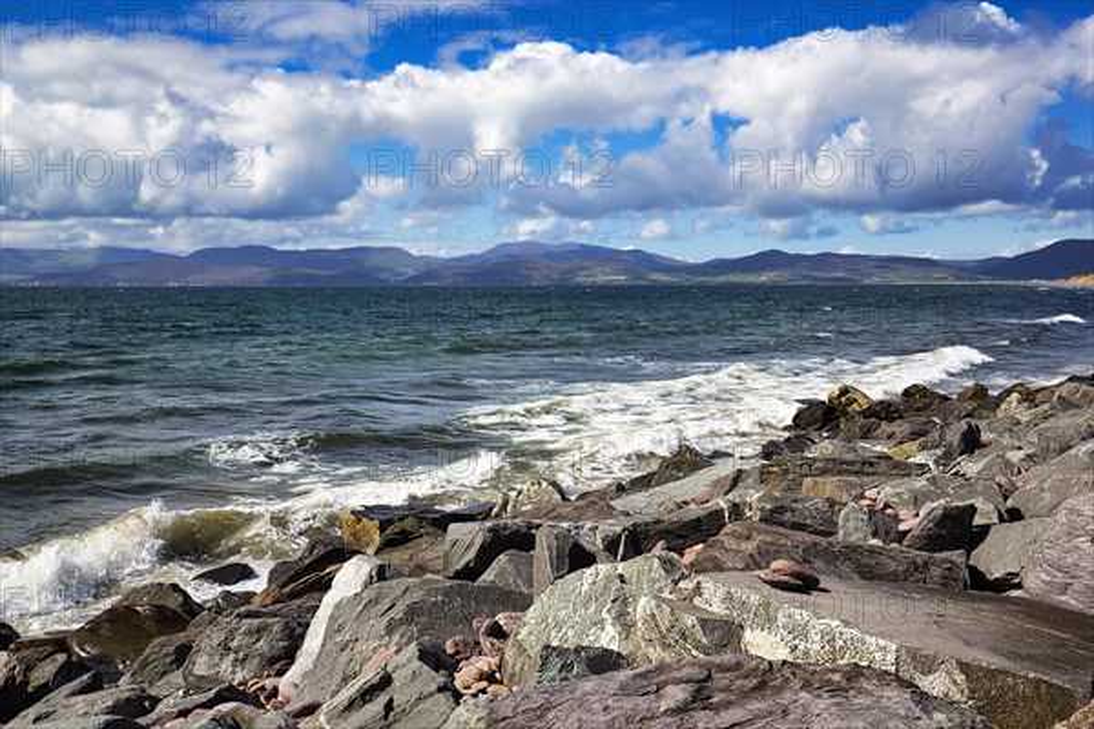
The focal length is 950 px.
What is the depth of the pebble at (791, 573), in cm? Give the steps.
Opposite edges: (770, 562), (820, 585)
Physical span ≈ 31.6 cm
Apparent span = √((820 − 770)² + (585 − 562)²) = 55 px
Distance = focal length × physical span / apparent span = 950 × 31.6 / 55 = 545.8 cm
